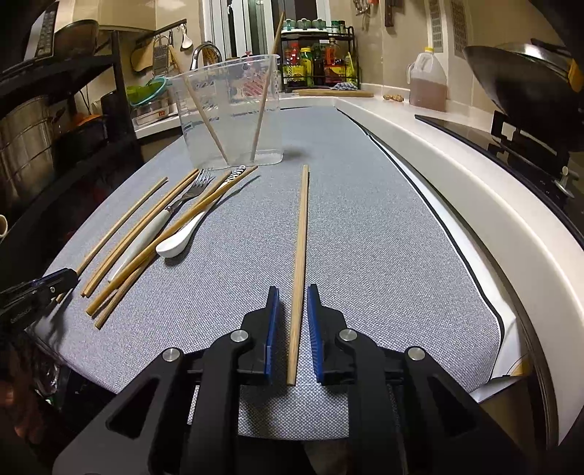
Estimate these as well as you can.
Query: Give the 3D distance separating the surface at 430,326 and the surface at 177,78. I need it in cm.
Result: 37.7 cm
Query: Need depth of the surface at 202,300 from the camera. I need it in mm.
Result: 135 mm
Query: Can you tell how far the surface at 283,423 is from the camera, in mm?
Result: 76 mm
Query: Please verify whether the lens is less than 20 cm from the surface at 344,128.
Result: nope
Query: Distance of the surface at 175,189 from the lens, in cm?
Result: 26.3 cm
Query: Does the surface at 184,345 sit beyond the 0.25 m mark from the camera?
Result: nope
